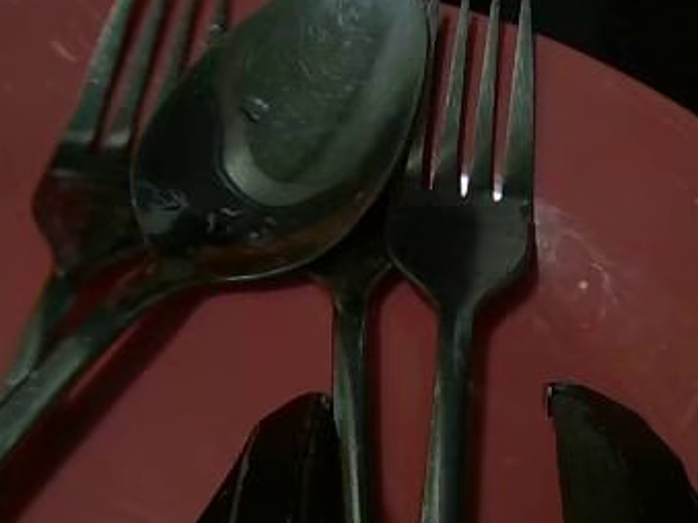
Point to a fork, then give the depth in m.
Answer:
(454, 324), 0.110 m

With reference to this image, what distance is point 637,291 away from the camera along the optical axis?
0.412ft

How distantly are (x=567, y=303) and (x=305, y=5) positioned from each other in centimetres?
6.3

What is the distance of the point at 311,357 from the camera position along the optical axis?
11.2 cm

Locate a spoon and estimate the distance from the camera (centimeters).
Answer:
(283,108), 12.7 centimeters

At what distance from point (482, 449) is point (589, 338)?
2.9 cm

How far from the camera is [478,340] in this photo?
0.372 ft

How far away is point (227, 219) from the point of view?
0.395ft

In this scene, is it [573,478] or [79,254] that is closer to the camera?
[573,478]

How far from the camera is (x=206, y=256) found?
118 millimetres

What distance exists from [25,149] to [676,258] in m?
0.104

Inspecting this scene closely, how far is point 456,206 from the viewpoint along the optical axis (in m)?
0.121

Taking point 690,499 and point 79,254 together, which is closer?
point 690,499

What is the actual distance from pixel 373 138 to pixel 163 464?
55 millimetres

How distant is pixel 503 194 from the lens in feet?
0.406

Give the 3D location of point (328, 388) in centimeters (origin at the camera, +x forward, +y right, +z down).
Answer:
(10.9, -0.3, 1.7)

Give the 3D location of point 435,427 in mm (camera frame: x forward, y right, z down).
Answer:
(101, 11, 21)

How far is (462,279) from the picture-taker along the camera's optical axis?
0.115 metres

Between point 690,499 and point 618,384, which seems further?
point 618,384
